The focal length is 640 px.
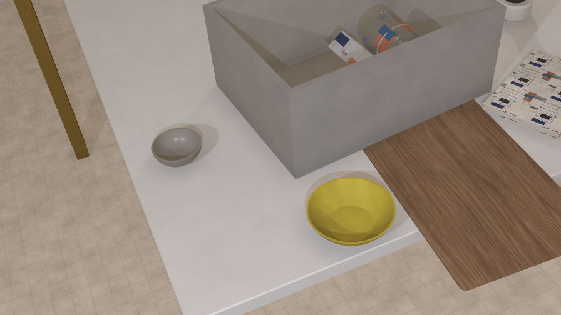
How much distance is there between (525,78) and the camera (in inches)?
44.68

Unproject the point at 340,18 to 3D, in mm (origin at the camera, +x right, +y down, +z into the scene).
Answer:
(118, -273, 1255)

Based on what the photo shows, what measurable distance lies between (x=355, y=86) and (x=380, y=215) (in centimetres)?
19.6

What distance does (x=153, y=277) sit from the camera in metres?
1.897

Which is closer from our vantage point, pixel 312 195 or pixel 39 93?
pixel 312 195

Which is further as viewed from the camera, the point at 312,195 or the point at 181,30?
the point at 181,30

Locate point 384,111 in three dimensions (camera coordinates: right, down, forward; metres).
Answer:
(0.167, -0.074, 1.025)

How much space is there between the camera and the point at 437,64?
3.349 ft

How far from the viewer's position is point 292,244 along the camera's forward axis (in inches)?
36.19

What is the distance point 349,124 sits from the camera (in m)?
1.001

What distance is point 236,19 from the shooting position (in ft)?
3.726

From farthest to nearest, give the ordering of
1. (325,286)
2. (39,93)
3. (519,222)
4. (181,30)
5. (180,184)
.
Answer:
1. (39,93)
2. (325,286)
3. (181,30)
4. (180,184)
5. (519,222)

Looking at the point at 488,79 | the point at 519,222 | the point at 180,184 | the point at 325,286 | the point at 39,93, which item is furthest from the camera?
the point at 39,93

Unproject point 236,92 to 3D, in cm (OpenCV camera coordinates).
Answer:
(-7.7, -11.4, 111.7)

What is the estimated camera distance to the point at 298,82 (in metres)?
1.194

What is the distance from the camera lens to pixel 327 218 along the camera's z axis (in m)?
0.944

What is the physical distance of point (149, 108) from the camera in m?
1.176

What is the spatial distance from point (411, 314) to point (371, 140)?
2.799 ft

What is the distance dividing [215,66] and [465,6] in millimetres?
452

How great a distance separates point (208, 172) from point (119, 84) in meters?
0.323

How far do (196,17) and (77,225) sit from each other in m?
0.976

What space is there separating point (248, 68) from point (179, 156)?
19.2cm
